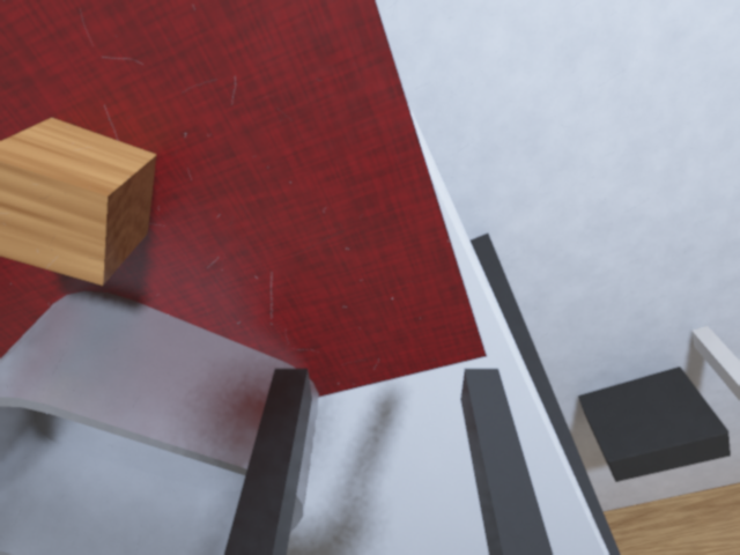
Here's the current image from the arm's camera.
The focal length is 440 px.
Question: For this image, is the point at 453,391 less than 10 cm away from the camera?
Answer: No

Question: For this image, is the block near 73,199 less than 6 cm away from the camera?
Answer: No

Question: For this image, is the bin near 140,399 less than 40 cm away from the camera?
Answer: Yes

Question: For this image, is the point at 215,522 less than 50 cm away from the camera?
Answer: Yes

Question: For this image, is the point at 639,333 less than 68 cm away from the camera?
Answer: No

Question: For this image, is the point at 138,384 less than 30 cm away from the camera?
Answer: Yes

